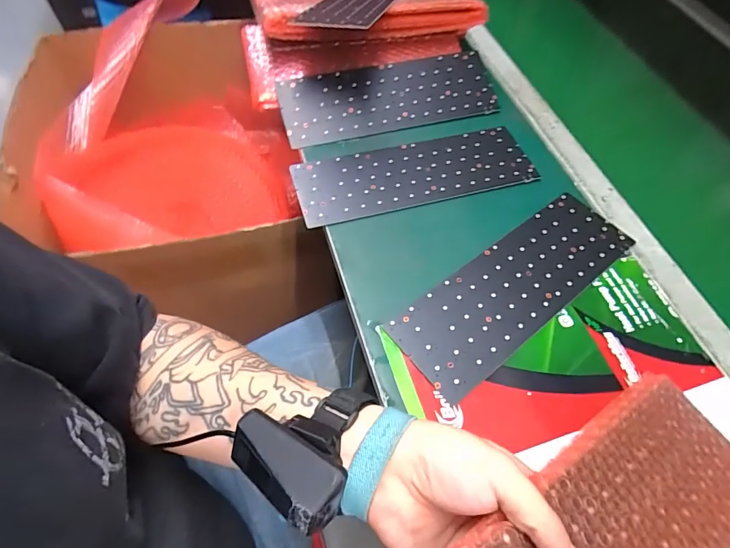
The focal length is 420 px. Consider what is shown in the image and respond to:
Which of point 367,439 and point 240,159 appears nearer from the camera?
point 367,439

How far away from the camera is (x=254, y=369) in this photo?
30.1 cm

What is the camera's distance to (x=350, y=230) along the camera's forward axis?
1.498 ft

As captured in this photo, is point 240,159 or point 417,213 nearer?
point 417,213

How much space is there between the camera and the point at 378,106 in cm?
53.6

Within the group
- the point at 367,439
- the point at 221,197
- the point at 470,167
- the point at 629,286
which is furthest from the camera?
the point at 221,197

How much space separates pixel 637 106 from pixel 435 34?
89.2 centimetres

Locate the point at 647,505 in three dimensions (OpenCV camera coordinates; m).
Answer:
(0.176, 0.144, 0.261)

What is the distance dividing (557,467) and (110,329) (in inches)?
11.40

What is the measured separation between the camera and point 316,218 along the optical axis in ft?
1.473

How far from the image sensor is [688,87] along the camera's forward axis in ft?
3.342

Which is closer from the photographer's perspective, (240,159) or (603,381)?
(603,381)

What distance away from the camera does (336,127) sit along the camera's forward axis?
1.707 feet

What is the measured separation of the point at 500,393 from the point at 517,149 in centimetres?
31.3

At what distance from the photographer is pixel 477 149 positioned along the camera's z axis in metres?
0.520

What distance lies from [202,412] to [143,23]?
3.167 ft

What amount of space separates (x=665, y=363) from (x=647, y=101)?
104.3cm

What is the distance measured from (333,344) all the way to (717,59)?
108.0 cm

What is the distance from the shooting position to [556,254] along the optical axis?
1.453 feet

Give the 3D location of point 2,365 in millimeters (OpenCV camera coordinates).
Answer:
(-157, 39, 181)

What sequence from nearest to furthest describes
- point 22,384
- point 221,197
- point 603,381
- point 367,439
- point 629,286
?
1. point 22,384
2. point 367,439
3. point 603,381
4. point 629,286
5. point 221,197

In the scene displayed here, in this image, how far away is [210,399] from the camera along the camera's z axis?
28.6cm

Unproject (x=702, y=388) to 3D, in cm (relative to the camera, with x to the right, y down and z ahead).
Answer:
(30.4, 10.3, 37.8)
